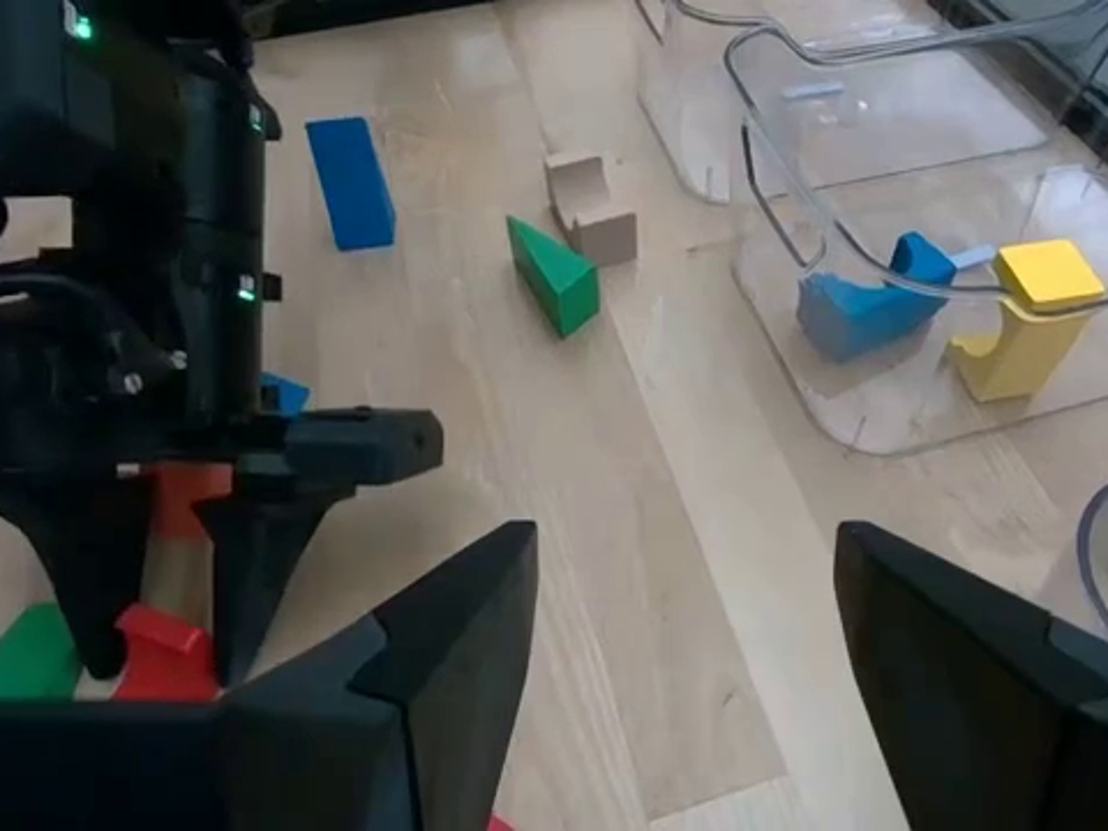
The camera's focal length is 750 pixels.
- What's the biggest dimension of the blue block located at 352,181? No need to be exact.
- 0.06 m
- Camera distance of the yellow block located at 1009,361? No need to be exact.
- 0.31 m
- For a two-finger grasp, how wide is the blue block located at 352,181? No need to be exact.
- 0.03 m
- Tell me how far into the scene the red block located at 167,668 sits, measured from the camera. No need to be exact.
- 0.25 m
